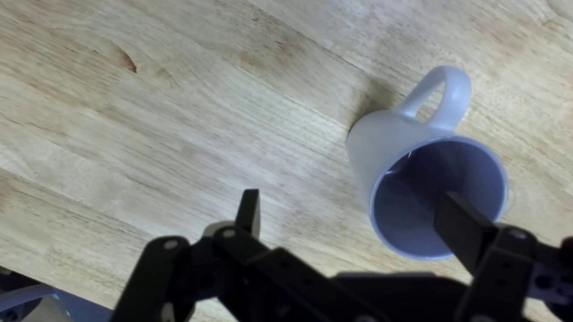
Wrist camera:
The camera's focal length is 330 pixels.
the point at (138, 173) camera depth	33.4 centimeters
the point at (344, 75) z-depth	30.0 centimeters
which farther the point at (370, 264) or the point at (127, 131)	the point at (370, 264)
